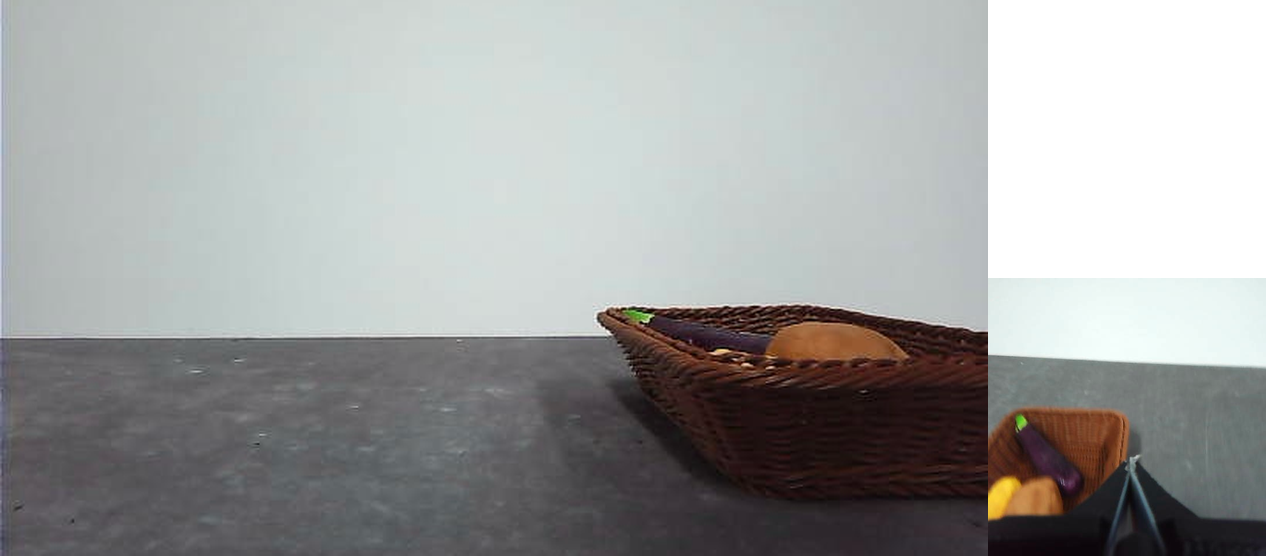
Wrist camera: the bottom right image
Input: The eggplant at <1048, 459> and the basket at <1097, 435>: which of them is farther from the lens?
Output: basket
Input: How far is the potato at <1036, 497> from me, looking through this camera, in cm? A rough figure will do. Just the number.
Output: 28
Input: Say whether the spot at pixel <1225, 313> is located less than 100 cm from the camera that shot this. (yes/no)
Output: Yes
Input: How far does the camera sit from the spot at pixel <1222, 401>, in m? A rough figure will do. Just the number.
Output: 0.58
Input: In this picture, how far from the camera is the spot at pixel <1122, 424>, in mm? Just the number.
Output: 404
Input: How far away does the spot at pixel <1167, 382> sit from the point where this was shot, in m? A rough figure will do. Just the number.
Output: 0.65
